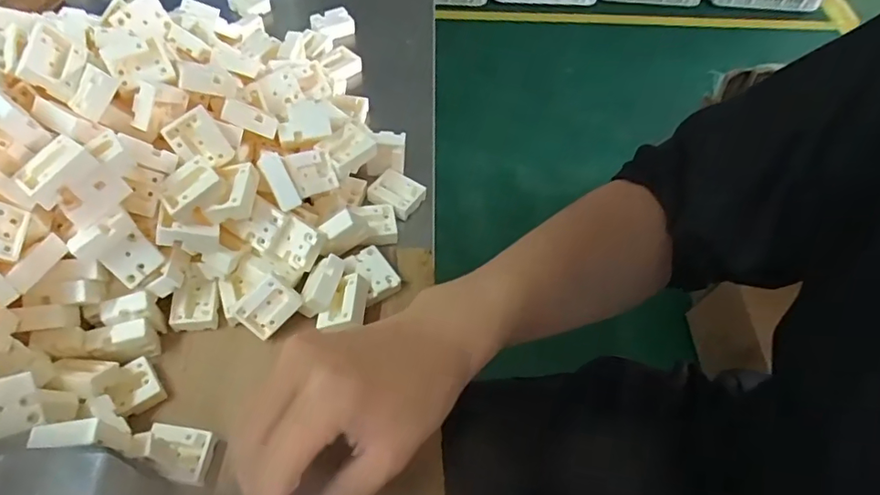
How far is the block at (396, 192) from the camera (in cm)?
39.2
